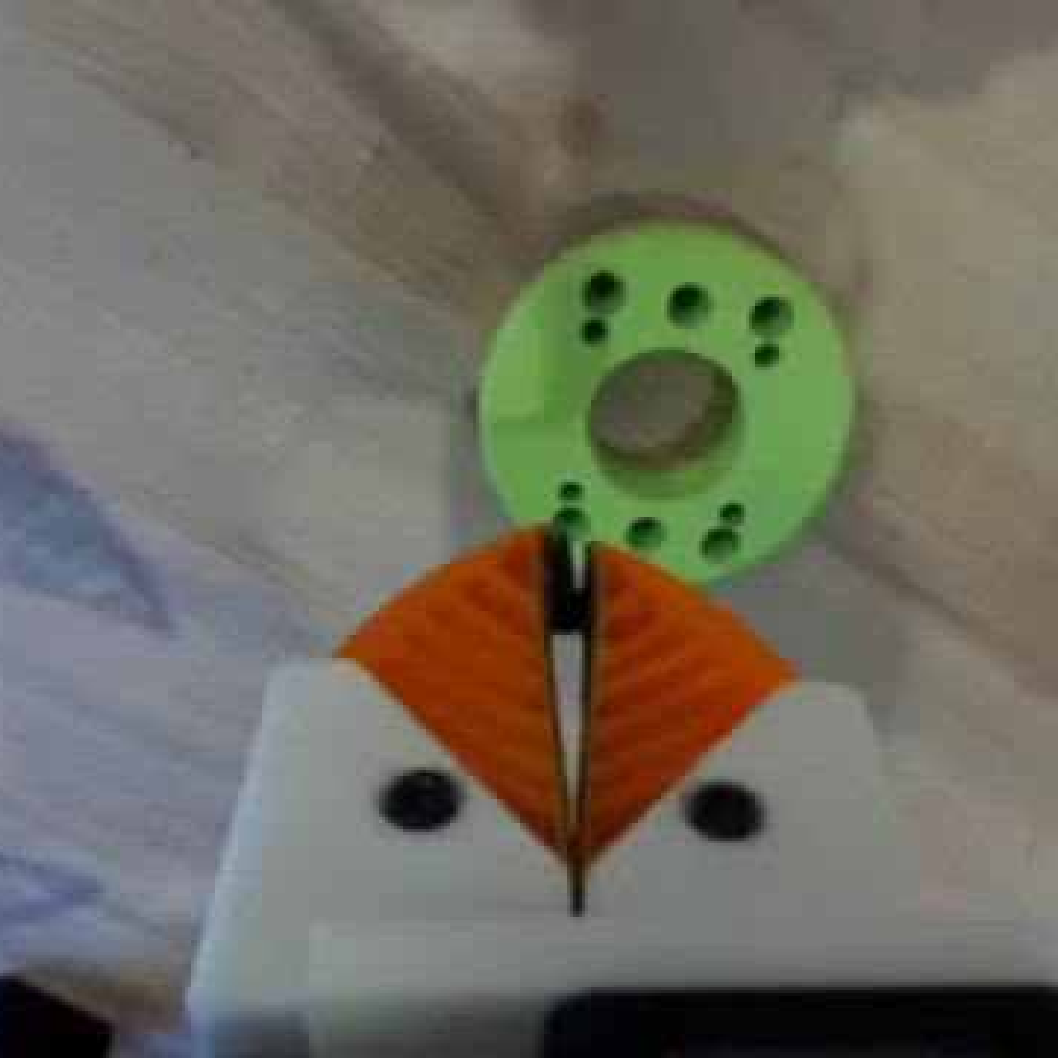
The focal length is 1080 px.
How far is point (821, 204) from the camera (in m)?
0.250
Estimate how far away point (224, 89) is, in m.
0.238
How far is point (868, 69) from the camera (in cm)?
23.7
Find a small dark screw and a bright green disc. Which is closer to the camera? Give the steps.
Small dark screw: pixel (421, 797), depth ≈ 14.8 cm
Bright green disc: pixel (656, 289), depth ≈ 23.8 cm
Compare the depths: 14.8 < 23.8
Closer: small dark screw
